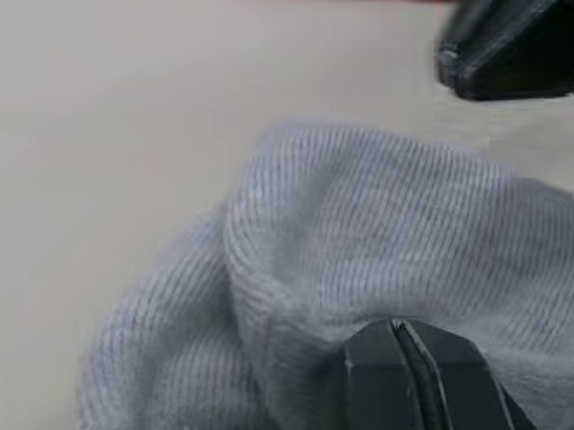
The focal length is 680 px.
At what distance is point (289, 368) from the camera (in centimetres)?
9.0

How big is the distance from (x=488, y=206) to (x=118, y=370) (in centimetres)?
6.9

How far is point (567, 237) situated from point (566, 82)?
2.7 centimetres

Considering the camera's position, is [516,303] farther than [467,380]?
Yes

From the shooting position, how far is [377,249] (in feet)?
0.38

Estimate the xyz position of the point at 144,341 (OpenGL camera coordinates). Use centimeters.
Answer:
(-1.9, -1.7, -9.2)

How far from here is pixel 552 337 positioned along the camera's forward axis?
0.10 m

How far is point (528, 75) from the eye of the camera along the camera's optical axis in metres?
0.10

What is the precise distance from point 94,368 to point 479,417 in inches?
2.00

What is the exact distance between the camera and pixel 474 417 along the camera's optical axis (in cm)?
6.6

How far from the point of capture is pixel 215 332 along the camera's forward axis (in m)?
0.10

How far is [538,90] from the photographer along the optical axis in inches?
4.18

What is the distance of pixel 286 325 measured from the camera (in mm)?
89

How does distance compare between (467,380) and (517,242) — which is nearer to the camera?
(467,380)

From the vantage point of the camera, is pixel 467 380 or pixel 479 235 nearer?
pixel 467 380

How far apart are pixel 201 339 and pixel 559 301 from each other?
0.06 m

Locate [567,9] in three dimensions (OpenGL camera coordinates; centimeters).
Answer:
(4.0, 2.9, -9.8)

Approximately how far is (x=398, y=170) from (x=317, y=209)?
0.73 inches

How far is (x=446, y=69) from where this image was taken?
10.6cm

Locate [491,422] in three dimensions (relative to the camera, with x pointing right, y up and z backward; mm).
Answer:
(21, -21, -66)
